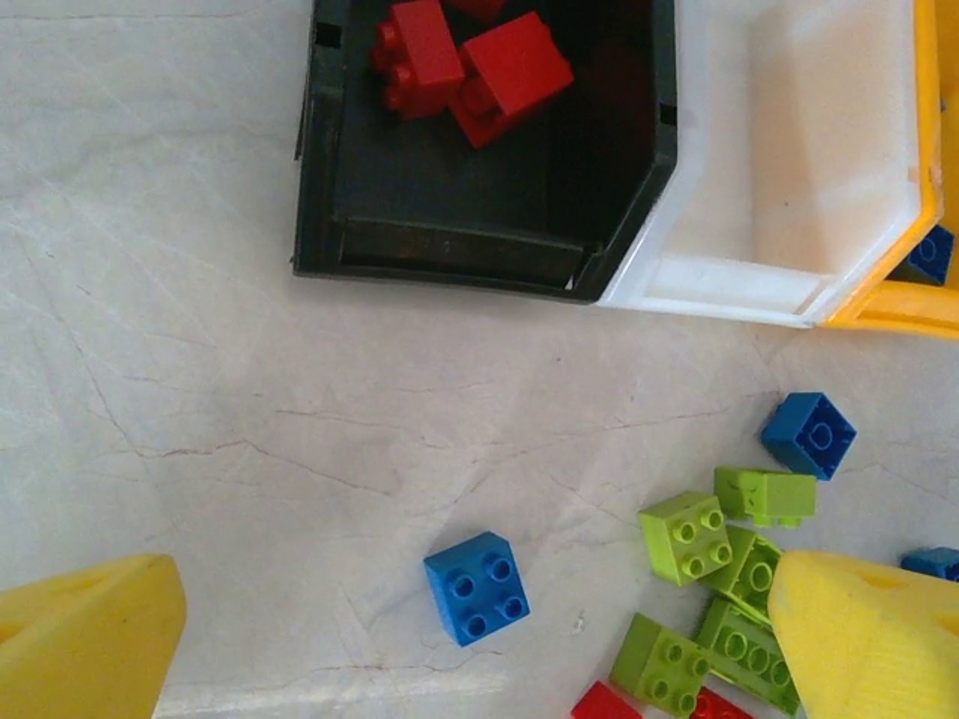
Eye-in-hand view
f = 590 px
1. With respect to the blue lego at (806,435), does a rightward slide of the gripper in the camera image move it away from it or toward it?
toward it
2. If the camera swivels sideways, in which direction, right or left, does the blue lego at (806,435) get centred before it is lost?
right
